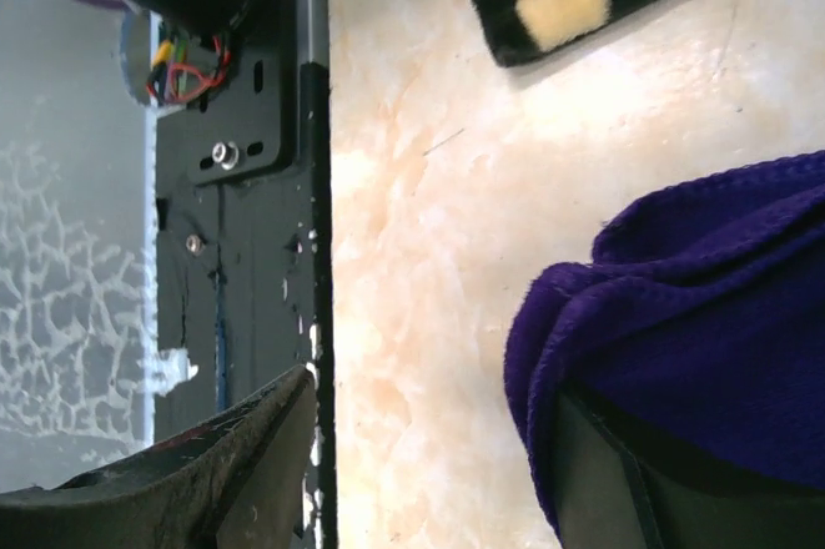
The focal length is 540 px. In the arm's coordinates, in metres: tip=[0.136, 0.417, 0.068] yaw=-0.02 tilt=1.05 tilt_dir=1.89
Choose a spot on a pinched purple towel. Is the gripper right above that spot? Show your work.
Pinched purple towel: at (760, 318)
Spot straight below the gripper: (507, 371)
Offset right in the image: about 0.081 m
Offset up in the image: about 0.016 m
Image right, in the arm's axes = (cos(yaw), sin(yaw)) = (cos(-0.02), sin(-0.02)) = (1.000, -0.020)
Image up, in the arm's axes = (-sin(yaw), cos(yaw)) = (0.020, 1.000)
Move = offset right * image right + offset up * image up = 0.081 * (1.000, -0.020) + 0.016 * (0.020, 1.000) = (0.081, 0.014) m
Target = tip + move = (0.136, 0.417) + (0.081, 0.014) = (0.217, 0.431) m
Length of the move = sqrt(0.081^2 + 0.014^2) = 0.082 m
Lined up (within 0.02 m)? 0.082 >= 0.02, so no
